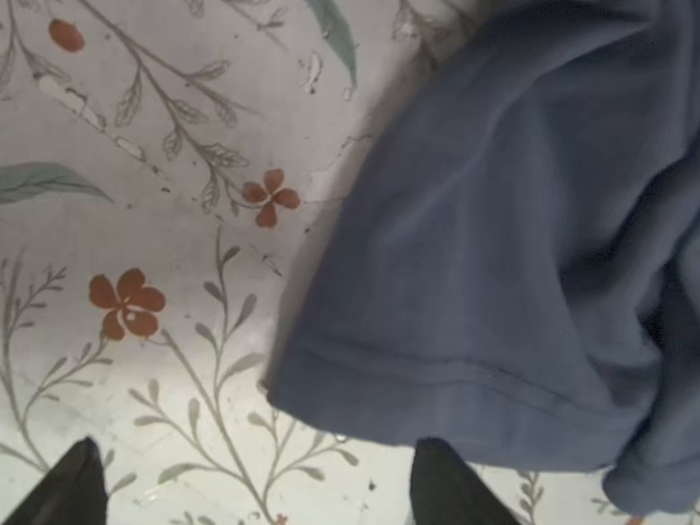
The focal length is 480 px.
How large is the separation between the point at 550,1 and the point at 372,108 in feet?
0.16

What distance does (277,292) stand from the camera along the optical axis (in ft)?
0.44

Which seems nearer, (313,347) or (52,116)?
(52,116)

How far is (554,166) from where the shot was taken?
136mm

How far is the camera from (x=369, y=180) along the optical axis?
130 mm

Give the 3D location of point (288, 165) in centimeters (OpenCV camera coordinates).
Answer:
(-1.7, -2.4, 12.4)

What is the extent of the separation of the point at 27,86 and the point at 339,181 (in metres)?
0.08

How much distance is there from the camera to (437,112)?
0.410 feet

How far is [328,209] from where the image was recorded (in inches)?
5.16

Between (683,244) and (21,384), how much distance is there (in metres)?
0.17

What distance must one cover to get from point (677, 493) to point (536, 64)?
0.14 m

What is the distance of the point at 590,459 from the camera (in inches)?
6.88

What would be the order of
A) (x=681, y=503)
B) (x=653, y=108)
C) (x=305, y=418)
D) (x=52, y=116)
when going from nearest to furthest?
(x=52, y=116) < (x=653, y=108) < (x=305, y=418) < (x=681, y=503)

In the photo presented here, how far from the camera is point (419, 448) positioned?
0.11 m

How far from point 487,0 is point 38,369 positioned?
0.487 feet

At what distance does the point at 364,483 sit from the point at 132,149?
11.8cm

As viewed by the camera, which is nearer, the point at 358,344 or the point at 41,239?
the point at 41,239

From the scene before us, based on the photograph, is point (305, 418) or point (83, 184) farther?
point (305, 418)

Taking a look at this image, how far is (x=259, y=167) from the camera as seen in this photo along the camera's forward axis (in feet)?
0.40

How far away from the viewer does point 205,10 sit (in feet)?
0.35

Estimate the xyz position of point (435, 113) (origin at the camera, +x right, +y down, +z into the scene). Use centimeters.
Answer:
(2.1, -3.6, 12.5)

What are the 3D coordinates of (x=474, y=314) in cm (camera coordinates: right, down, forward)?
(3.4, 1.3, 14.9)

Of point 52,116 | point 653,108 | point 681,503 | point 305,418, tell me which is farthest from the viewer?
point 681,503
